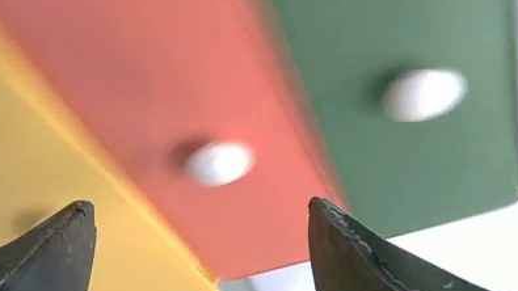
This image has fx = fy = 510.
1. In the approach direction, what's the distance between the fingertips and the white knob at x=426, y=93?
1.4 inches
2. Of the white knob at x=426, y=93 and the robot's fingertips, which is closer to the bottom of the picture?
The robot's fingertips
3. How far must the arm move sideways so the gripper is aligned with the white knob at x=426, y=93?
Right 2.9 inches
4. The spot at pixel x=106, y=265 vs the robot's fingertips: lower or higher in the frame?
Lower
